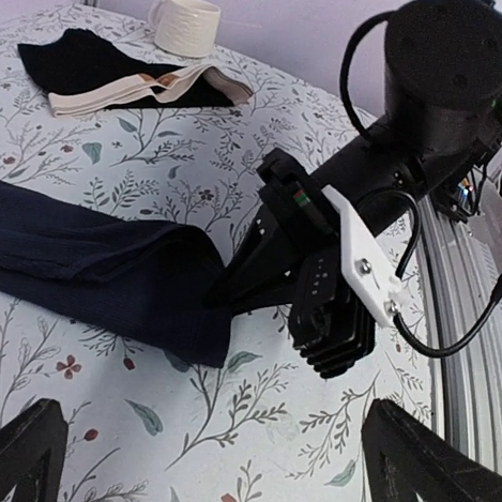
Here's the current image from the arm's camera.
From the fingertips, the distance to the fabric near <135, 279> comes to 153 mm.
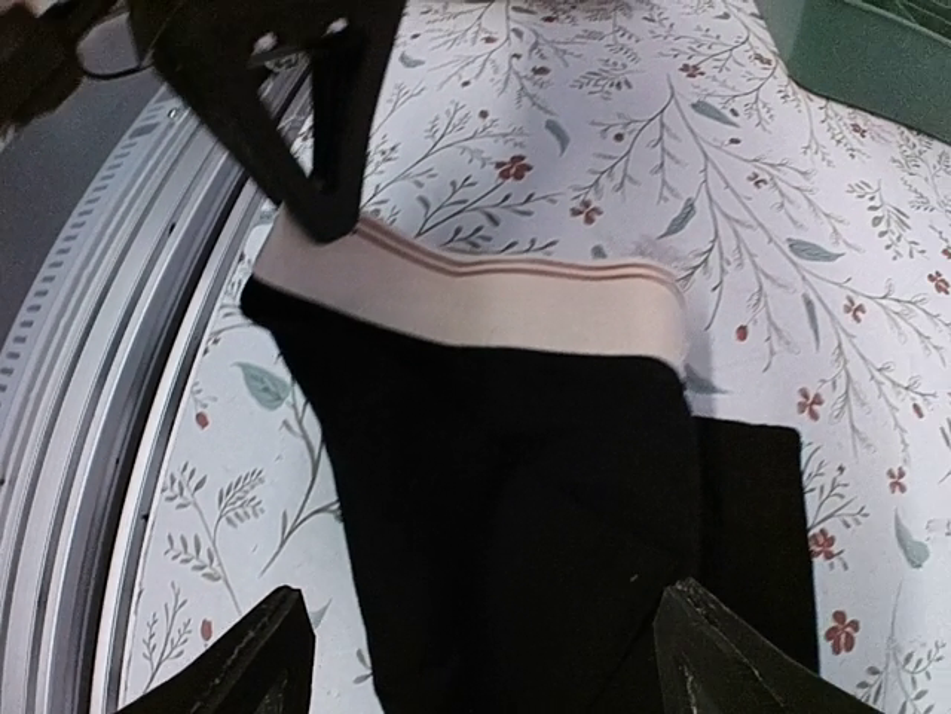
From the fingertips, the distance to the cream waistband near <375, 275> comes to 112 mm.
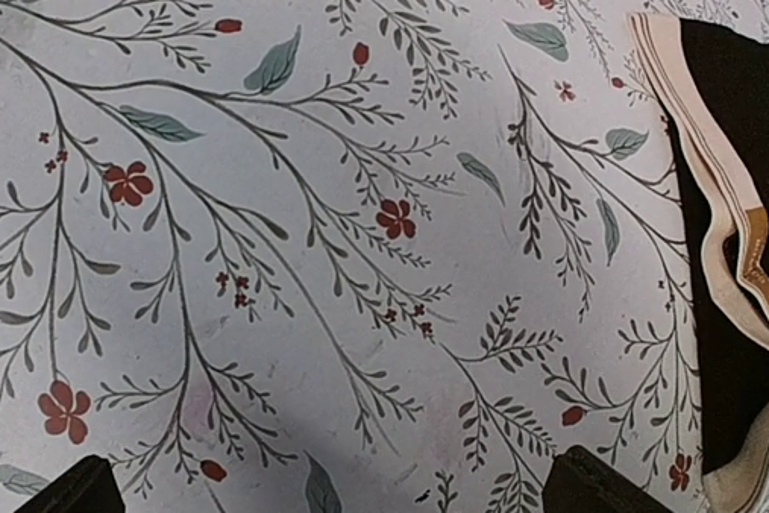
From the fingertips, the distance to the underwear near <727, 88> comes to 298 mm.
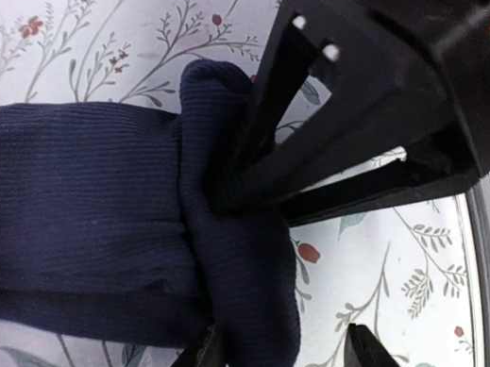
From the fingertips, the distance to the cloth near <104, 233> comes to 69 mm.
